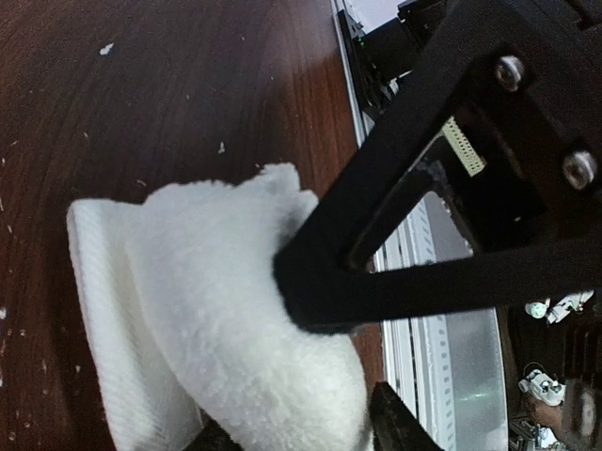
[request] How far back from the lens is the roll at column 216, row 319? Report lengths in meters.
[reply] 0.063 meters
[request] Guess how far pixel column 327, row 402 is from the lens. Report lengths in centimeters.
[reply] 6.3 centimeters
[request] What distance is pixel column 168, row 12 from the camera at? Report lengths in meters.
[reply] 0.119 meters
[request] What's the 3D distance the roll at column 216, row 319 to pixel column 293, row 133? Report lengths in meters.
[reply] 0.132 meters
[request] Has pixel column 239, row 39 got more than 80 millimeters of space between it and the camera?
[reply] yes
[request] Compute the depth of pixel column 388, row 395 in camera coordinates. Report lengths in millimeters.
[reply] 80 millimeters
